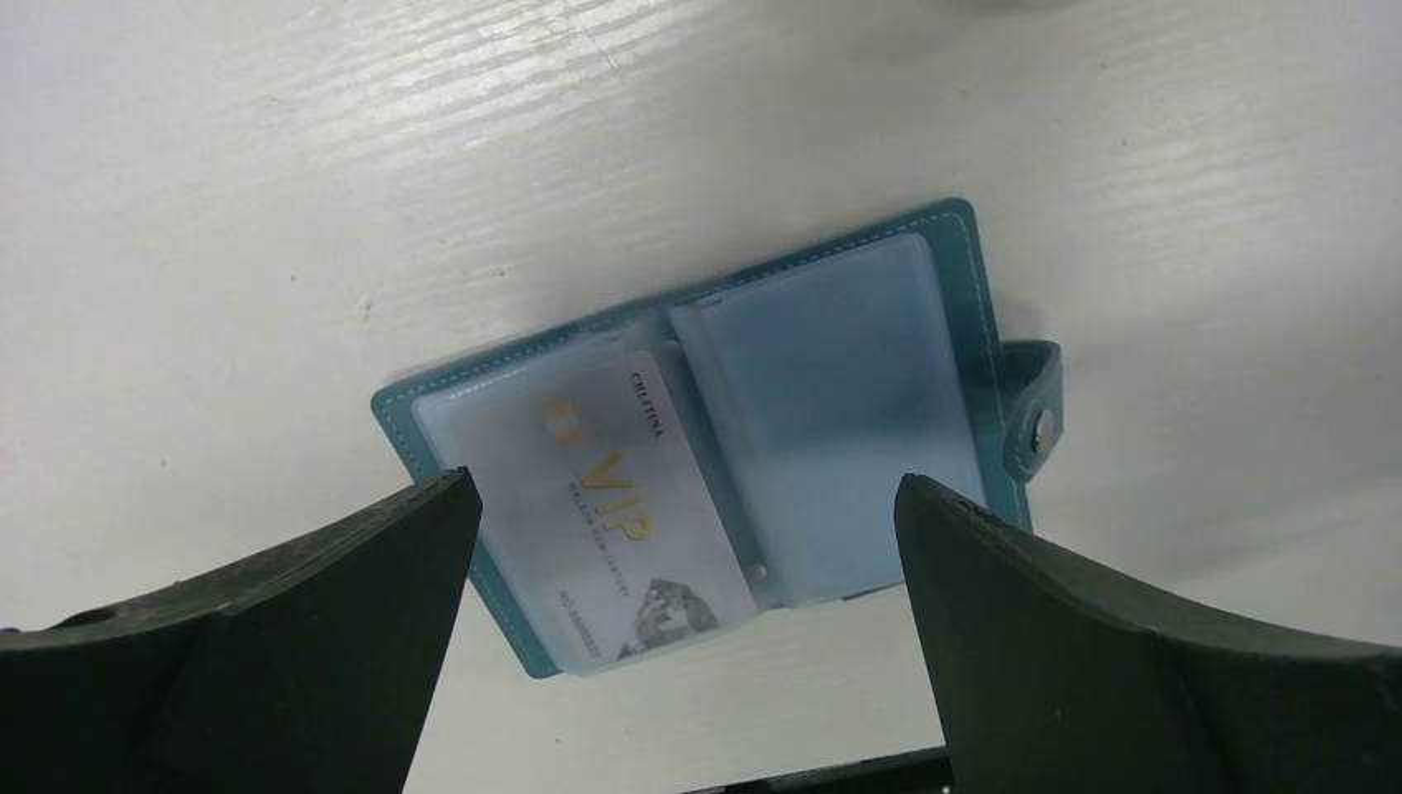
Q: the spot where the thin silvery credit card near 605,541 is: what camera-relative move (left/right, up/down, forward/back) gets the card holder near 688,437 there?
A. right by 23mm / down by 29mm / forward by 10mm
B. right by 23mm / up by 29mm / forward by 10mm
C. left by 23mm / up by 29mm / forward by 10mm
D. left by 23mm / down by 29mm / forward by 10mm
A: D
Q: Does the thin silvery credit card come in wider than 30mm?
A. No
B. Yes
A: B
